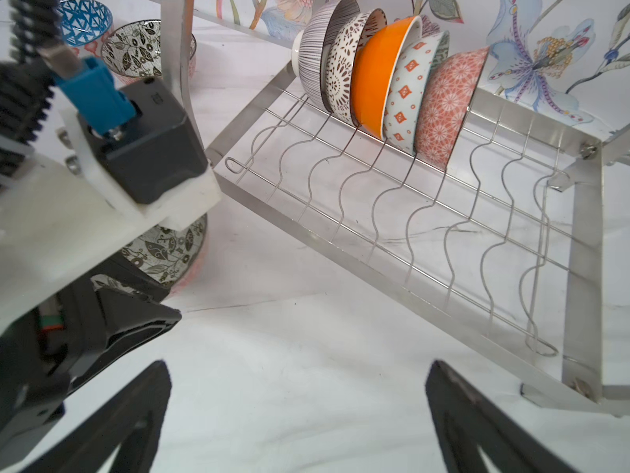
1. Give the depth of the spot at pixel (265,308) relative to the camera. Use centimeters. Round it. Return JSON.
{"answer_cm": 26}
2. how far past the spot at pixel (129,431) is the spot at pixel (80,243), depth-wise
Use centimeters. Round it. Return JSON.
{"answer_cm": 2}
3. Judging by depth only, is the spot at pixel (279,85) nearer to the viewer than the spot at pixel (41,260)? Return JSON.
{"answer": false}
